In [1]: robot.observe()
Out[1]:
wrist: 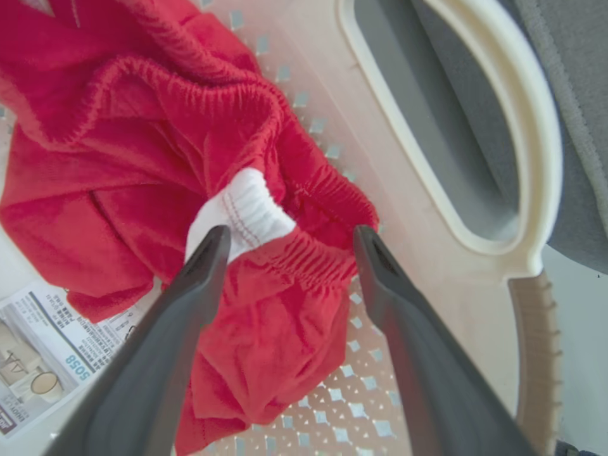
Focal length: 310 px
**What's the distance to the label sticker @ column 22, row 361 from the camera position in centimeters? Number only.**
12.9

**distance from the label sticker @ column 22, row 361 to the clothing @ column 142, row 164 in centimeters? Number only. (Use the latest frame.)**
10.8

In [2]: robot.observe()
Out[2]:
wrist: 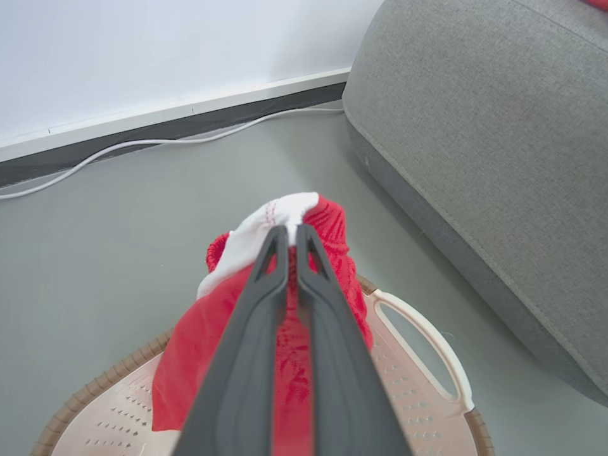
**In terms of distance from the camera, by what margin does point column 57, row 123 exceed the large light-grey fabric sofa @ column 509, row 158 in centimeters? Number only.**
6.5

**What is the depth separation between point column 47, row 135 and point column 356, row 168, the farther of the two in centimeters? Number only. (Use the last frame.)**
18.0

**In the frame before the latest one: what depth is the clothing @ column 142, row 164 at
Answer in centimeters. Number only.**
12.6

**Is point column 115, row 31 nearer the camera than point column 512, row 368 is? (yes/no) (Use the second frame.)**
yes

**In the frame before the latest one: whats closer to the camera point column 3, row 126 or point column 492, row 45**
point column 492, row 45

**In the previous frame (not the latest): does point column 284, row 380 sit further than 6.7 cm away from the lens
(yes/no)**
yes

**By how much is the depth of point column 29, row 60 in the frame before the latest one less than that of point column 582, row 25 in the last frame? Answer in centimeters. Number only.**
17.4

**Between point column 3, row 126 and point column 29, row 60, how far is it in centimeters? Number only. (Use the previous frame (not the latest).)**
7.0

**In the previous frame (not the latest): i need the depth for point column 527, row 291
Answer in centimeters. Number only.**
9.9

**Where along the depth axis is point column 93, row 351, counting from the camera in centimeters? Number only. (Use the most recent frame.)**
30.1

